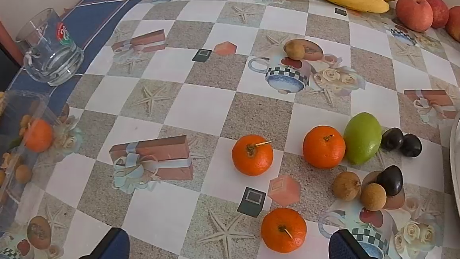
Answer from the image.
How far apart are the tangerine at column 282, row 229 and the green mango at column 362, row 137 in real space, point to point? Looks like 111 mm.
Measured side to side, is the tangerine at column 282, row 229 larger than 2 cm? Yes
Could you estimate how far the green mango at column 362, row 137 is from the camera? Roughly 198 mm.
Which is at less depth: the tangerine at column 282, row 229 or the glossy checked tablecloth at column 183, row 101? The tangerine is in front.
